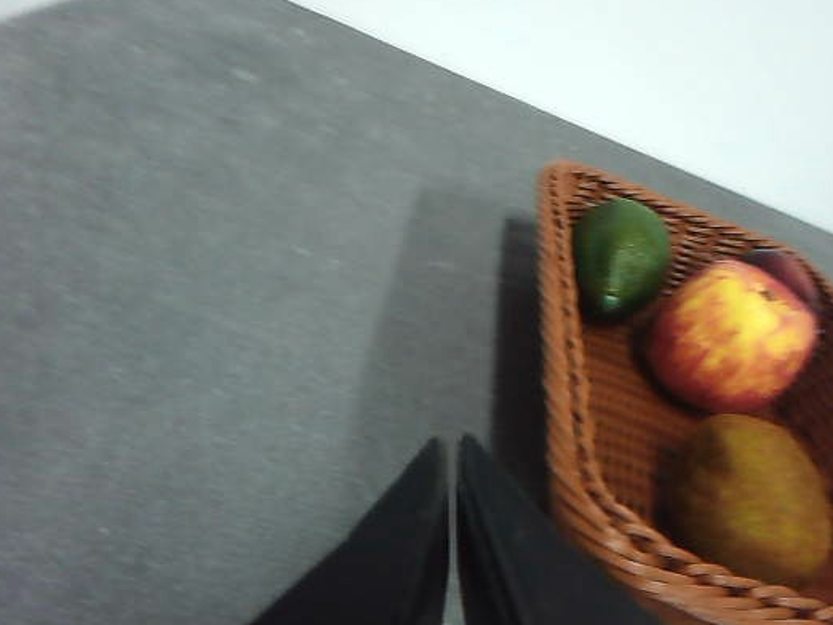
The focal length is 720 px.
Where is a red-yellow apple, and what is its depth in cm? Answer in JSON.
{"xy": [734, 334], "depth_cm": 32.9}
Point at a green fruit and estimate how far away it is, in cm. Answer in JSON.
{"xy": [749, 502], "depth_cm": 25.4}
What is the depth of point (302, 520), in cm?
24.2
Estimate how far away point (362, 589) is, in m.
0.078
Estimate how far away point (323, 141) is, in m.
0.473
